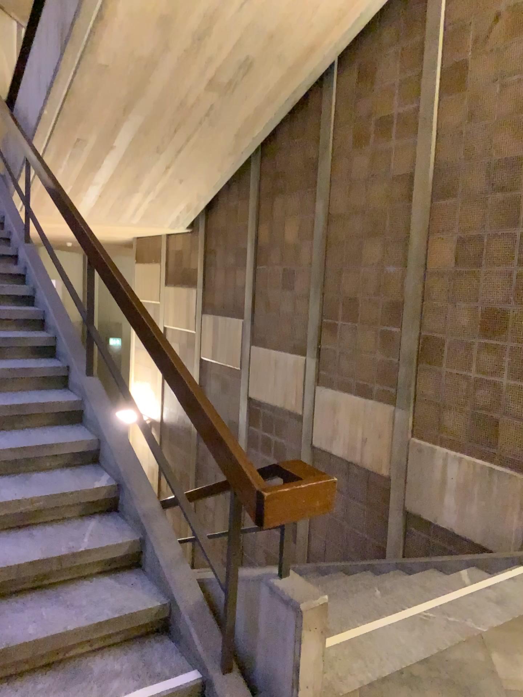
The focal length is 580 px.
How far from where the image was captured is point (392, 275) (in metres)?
4.79

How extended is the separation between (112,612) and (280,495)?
96 centimetres

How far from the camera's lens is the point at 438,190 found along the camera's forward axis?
14.3ft

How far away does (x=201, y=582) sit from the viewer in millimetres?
2273

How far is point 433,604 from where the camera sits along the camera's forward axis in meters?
3.02

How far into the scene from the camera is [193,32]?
4539mm

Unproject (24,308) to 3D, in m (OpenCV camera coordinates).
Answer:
(-1.77, -0.25, 4.35)

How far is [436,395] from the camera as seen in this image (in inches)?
174

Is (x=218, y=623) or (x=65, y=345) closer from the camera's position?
(x=218, y=623)

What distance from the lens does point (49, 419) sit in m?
3.46

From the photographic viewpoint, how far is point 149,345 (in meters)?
2.72

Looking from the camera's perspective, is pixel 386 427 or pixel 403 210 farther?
pixel 386 427

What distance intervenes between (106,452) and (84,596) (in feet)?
2.86

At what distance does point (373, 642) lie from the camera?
270 cm

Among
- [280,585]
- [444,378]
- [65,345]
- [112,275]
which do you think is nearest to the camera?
[280,585]

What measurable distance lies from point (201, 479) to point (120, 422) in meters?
0.52

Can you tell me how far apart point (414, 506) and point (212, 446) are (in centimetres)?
293

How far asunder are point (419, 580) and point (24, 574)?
2374mm

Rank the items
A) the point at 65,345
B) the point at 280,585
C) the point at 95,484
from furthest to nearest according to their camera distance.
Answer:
the point at 65,345 → the point at 95,484 → the point at 280,585

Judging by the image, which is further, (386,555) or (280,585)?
(386,555)

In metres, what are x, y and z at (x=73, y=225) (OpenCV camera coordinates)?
(-1.16, -0.71, 3.60)

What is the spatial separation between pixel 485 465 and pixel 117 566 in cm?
260

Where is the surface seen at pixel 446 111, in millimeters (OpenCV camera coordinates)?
(1378, -1697, 4285)
